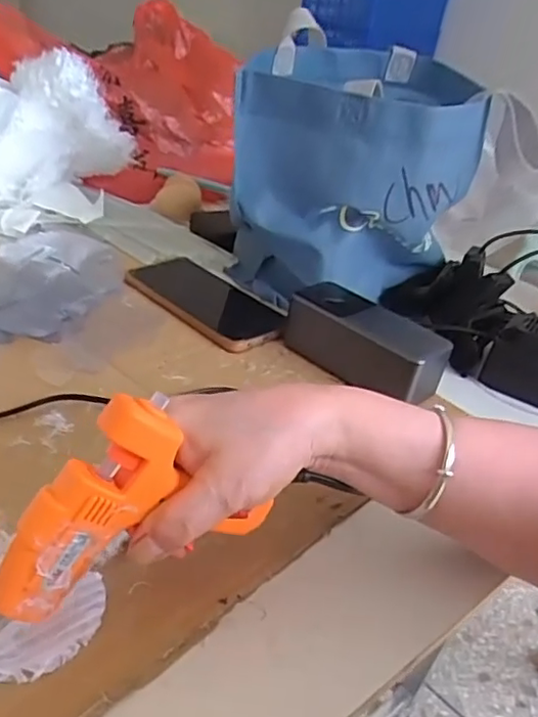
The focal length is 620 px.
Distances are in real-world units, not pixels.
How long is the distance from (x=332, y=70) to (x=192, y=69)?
503 millimetres

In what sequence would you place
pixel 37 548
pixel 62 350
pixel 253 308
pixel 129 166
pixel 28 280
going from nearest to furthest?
pixel 37 548 → pixel 62 350 → pixel 28 280 → pixel 253 308 → pixel 129 166

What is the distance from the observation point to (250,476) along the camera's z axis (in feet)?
0.93

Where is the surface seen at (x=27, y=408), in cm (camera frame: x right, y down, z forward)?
(-16.8, 3.5, 42.2)

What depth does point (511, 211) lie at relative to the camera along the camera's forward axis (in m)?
0.83

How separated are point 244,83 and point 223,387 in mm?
251

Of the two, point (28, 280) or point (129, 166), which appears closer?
point (28, 280)

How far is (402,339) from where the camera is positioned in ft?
1.65

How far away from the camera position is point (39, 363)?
1.549ft

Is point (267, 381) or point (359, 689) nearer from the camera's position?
point (359, 689)

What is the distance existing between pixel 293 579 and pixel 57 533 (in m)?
0.15

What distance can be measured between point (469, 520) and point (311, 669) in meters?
0.11

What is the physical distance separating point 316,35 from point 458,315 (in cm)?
28.6

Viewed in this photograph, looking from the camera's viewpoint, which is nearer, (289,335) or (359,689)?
(359,689)

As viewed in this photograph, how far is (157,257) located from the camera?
0.68 m

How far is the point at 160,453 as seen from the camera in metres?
0.27

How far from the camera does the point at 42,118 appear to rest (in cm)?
72.4

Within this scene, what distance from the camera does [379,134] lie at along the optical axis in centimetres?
51.2

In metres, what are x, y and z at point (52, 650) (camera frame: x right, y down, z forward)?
(-0.100, 0.135, 0.268)

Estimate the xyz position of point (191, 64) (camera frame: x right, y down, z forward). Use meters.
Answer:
(-0.128, -0.470, 1.066)

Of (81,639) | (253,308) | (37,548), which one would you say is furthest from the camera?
(253,308)

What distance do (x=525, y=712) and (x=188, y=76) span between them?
1.29 metres

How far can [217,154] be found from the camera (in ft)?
3.26
